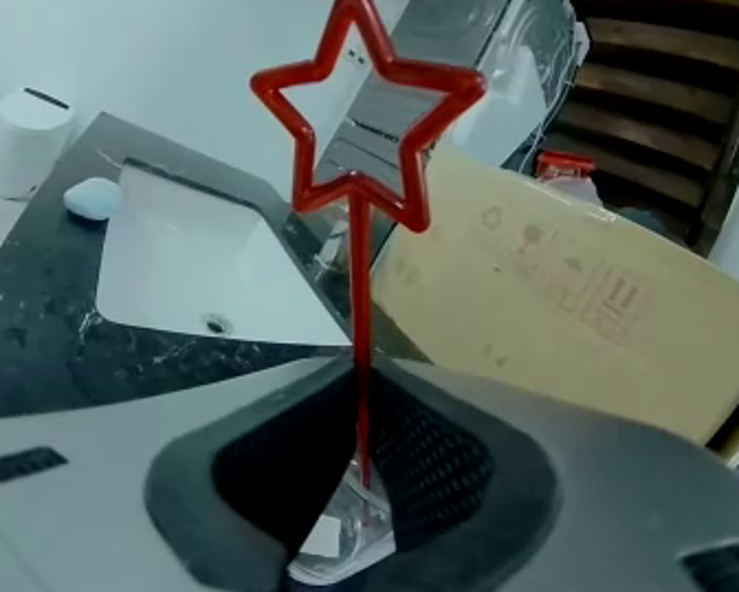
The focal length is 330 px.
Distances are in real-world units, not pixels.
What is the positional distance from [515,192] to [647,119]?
191.2 cm

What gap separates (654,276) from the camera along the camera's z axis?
28.6 cm

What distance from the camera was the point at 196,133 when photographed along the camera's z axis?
224.2 centimetres

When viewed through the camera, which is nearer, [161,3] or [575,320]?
[575,320]

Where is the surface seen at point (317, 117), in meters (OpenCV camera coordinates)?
(-0.483, -1.594, 2.696)

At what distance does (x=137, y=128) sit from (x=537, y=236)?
2.984 feet

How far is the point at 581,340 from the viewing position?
345mm

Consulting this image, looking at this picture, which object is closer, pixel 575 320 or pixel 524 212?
pixel 575 320

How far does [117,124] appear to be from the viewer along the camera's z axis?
596 mm

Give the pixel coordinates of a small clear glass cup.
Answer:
(333, 533)

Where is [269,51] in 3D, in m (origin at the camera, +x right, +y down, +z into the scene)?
(-0.824, -1.890, 2.096)

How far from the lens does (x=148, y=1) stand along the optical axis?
1.428m

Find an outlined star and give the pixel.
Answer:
(359, 298)

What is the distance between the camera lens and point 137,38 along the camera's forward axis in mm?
1564

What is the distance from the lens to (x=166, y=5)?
59.30 inches

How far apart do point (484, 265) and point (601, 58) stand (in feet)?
6.387

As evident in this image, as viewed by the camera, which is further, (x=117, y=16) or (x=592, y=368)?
(x=117, y=16)

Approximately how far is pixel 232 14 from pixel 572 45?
2338 mm

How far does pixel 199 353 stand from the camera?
27.7 cm
